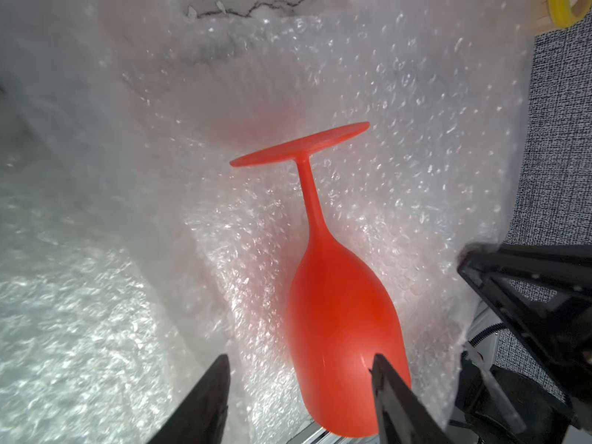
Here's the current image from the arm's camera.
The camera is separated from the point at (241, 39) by 0.154 m.
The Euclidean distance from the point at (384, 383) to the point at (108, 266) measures 0.149 m.
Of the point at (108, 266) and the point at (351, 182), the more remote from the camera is the point at (351, 182).
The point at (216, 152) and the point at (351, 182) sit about 0.120 m from each other.
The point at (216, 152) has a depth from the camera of 0.158 m.
